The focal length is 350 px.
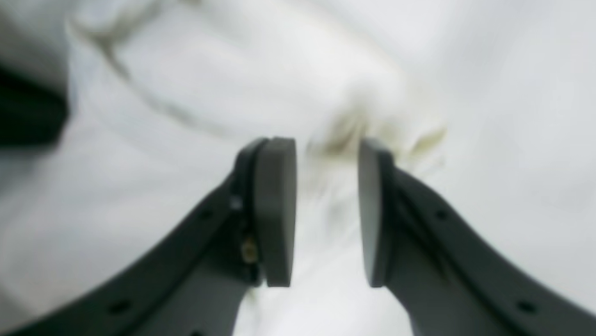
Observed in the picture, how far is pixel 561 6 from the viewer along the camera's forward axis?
216 mm

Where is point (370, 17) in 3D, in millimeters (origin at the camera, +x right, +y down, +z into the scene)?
(48, -97, 229)

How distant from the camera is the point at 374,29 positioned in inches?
8.93

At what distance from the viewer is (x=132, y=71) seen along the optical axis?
0.240m

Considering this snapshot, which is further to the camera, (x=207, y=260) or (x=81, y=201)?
(x=81, y=201)

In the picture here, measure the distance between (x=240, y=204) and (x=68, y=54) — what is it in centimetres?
22.7

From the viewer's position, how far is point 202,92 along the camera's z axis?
23.2 cm

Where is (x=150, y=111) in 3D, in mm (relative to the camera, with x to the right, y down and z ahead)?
(-93, -35, 234)

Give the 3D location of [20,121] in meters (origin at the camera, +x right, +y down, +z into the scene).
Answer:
(-0.159, -0.026, 0.215)

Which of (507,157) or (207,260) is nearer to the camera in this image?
(207,260)

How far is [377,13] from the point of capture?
0.229m

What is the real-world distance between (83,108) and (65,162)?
36mm

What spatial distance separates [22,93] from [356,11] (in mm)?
208

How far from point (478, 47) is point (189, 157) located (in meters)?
0.195

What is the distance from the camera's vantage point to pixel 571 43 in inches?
8.31

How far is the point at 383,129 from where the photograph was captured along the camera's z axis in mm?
214

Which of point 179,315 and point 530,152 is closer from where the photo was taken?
point 179,315

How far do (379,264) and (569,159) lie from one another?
18.0cm

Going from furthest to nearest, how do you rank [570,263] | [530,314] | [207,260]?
[570,263]
[207,260]
[530,314]

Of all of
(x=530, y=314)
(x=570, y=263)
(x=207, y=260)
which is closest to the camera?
(x=530, y=314)

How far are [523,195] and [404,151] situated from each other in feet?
0.245

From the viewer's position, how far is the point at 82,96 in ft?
0.792

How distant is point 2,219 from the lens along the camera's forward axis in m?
0.233
